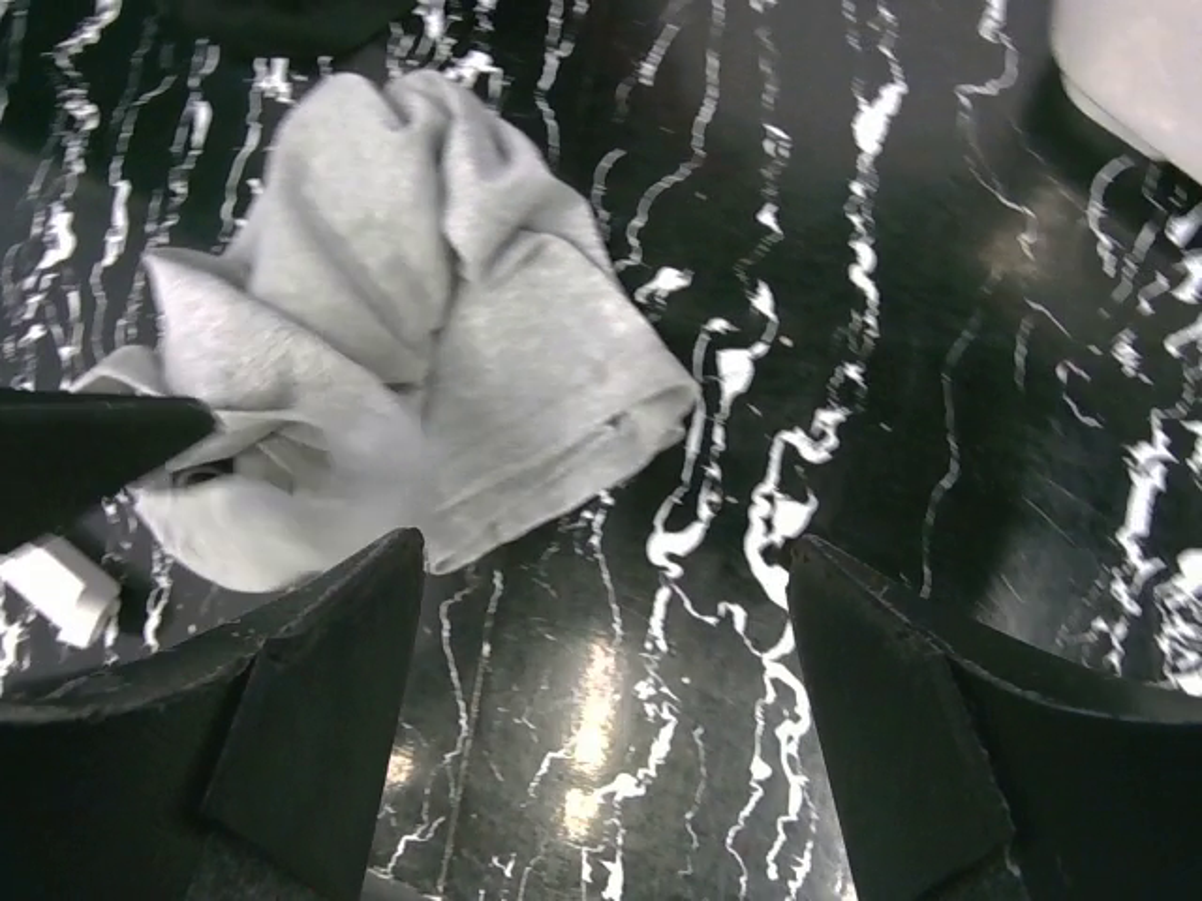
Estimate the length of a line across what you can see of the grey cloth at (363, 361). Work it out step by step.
Real span ≈ 17.5 cm
Edges: (263, 194), (480, 554)
Apparent span = √((480 - 263)² + (554 - 194)²) = 420 px
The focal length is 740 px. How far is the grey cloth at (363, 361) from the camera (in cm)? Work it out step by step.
Distance from the camera = focal length · real span / apparent span = 740 · 17.5 / 420 = 30.8 cm
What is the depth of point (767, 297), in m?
0.292
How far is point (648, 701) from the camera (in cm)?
29.8
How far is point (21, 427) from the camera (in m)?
0.170
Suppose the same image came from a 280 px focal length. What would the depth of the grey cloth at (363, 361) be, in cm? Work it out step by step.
Distance from the camera = focal length · real span / apparent span = 280 · 17.5 / 420 = 11.7 cm
